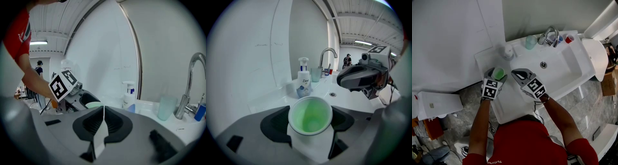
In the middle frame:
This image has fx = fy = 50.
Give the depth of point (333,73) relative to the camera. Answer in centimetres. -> 69.6 centimetres.
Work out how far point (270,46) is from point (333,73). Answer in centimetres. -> 76.7 centimetres.
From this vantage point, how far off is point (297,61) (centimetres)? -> 47.3 centimetres.
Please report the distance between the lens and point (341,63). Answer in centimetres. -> 362.1 centimetres.
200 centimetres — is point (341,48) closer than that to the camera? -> No.
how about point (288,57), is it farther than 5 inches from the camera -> Yes.
